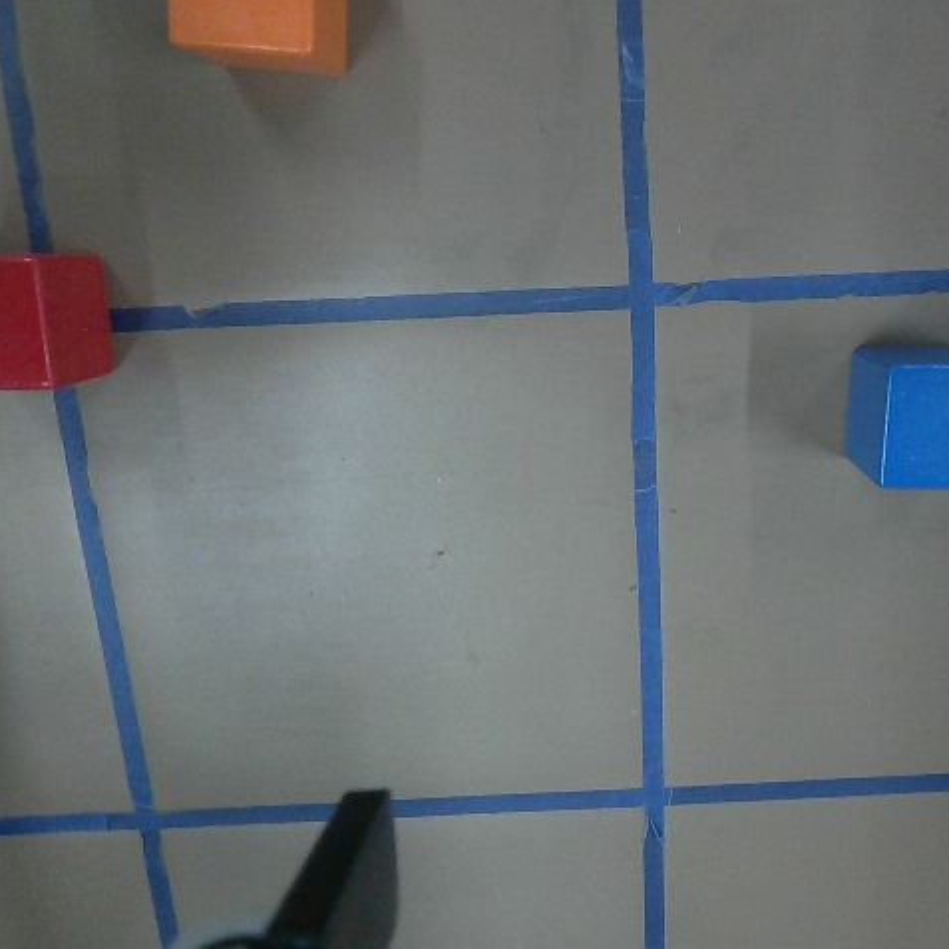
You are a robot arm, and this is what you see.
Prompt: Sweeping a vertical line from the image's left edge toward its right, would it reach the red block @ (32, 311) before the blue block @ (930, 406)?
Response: Yes

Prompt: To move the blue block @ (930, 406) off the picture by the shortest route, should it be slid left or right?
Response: Right

